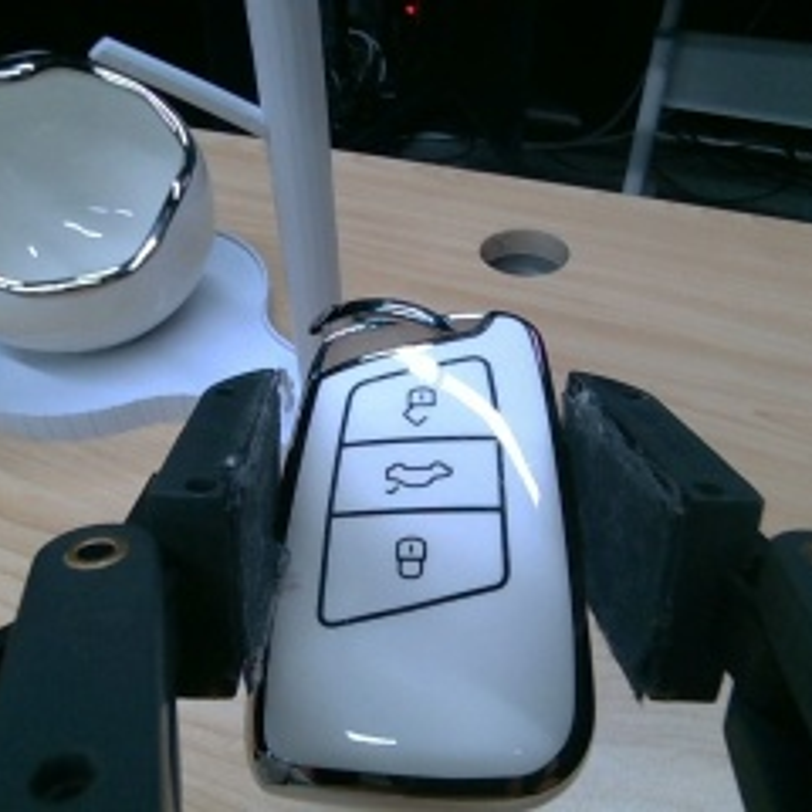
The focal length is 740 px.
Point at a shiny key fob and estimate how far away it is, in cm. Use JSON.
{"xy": [424, 685], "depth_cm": 8.0}
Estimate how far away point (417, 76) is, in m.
1.937
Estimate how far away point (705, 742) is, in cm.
21.4
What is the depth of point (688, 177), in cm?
178.9
